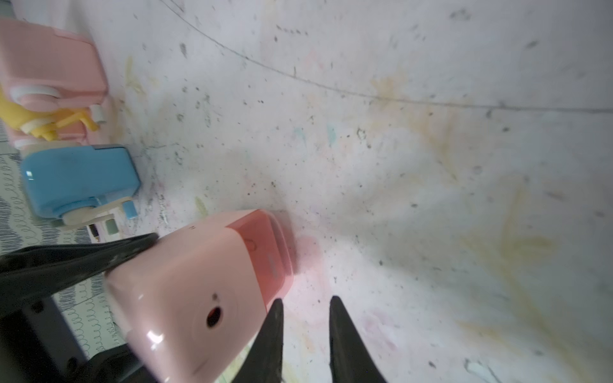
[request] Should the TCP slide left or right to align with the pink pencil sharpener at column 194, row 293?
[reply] The pink pencil sharpener at column 194, row 293? left.
